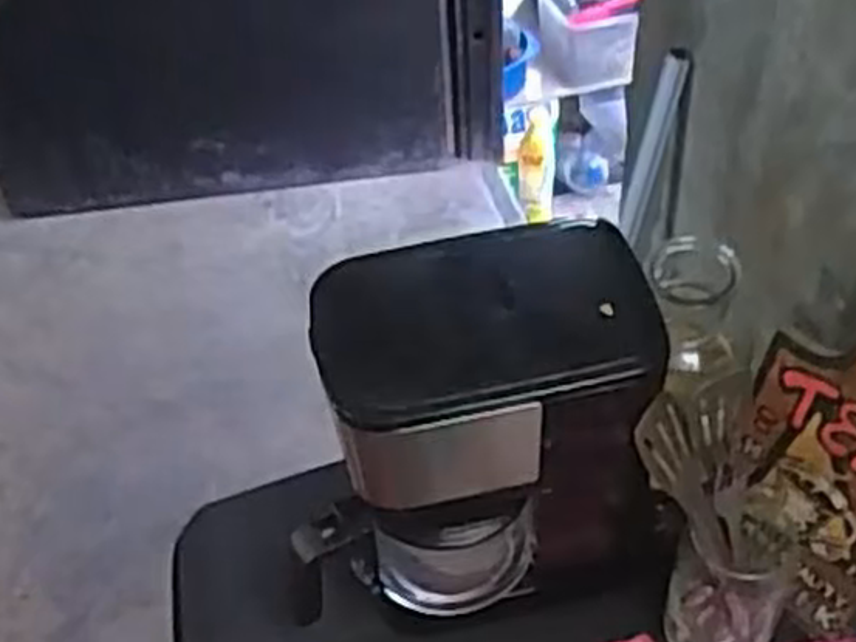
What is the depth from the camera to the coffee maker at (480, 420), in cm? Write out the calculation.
Opposite edges: (480, 231), (480, 612)
Physical span across the line of sight ≈ 25.5 cm
Apparent span = 612 - 231 = 381 px
Focal length ≈ 1140 px
Depth = focal length * physical span / apparent span = 1140 * 25.5 / 381 = 76.3 cm
